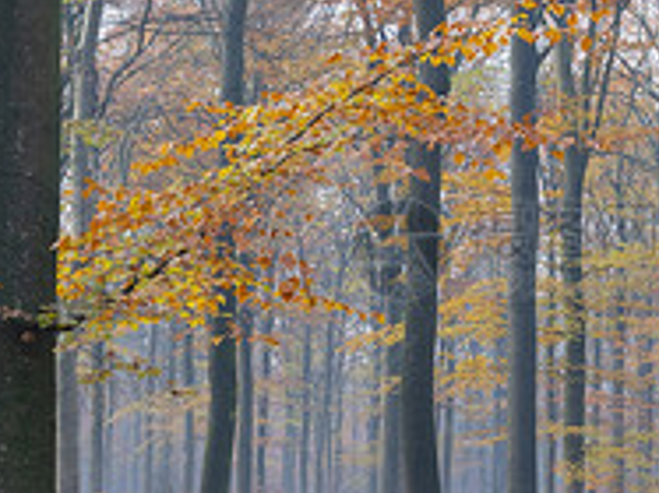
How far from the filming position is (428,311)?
41.0 ft

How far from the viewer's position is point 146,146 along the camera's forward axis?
72.5 ft

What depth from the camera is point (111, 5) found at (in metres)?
23.4

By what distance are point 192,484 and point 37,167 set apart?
28.6 m

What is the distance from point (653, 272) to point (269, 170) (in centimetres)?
1709

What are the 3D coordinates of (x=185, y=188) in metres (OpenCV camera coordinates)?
(-0.58, -0.24, 6.45)

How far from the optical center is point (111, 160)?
95.0ft

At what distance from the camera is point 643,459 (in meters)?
23.0

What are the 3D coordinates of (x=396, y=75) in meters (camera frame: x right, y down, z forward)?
(0.29, -0.72, 6.46)

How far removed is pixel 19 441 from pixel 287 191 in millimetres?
1546

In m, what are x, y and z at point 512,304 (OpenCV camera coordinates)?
(1.96, 0.61, 16.10)

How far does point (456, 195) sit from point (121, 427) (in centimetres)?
3800

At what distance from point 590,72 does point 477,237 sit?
6.34m

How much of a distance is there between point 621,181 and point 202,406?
1047 centimetres

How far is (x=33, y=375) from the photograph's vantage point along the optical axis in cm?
645

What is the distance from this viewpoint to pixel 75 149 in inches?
810

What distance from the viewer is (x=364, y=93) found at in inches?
253

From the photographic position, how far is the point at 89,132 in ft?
57.9
